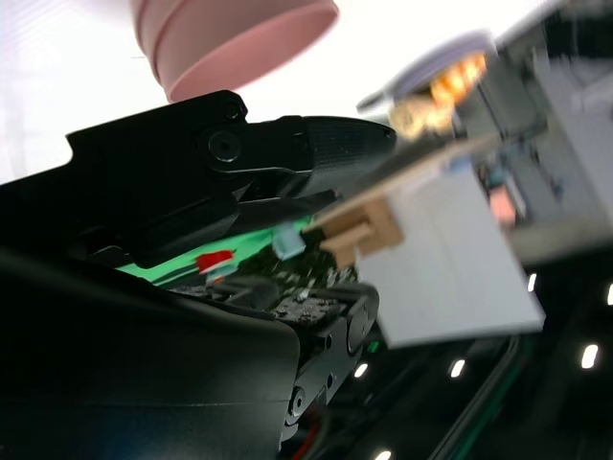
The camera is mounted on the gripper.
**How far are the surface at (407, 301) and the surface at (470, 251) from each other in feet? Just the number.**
1.9

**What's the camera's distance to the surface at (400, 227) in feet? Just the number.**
8.0

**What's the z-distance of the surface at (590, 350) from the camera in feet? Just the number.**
11.1

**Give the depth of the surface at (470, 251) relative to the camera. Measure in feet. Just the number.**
7.3

